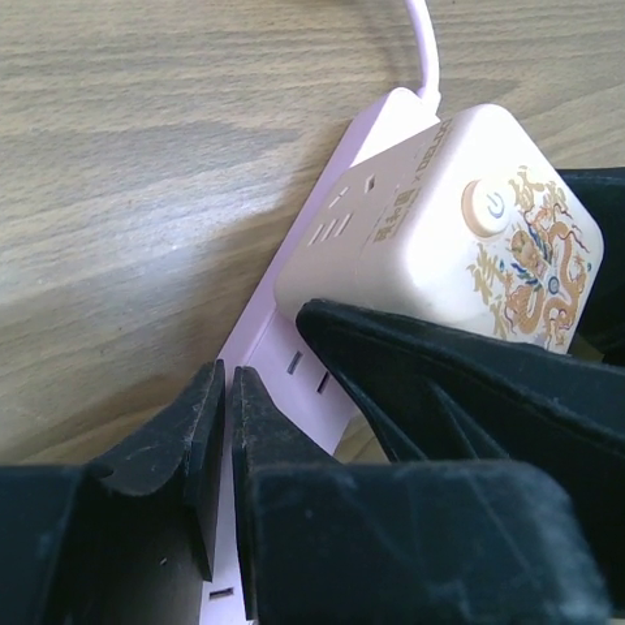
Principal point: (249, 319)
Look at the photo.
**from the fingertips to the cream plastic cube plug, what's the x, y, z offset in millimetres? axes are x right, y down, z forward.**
(51, -36, -38)

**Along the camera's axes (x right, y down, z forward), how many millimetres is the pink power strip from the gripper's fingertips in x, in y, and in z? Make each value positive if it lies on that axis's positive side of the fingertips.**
(10, -10, 6)

